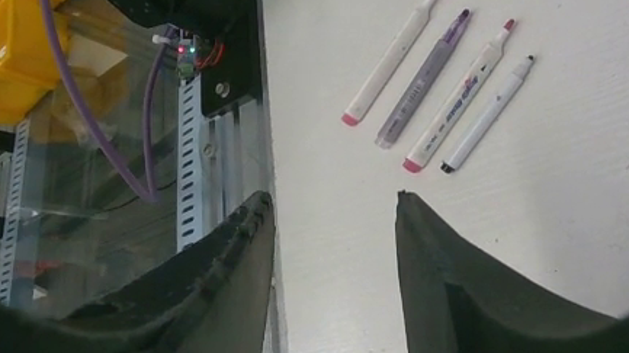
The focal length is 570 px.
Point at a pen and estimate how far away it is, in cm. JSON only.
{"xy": [436, 60], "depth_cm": 36.5}
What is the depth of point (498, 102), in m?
0.33
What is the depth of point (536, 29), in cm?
33.6
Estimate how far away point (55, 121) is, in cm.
73.4
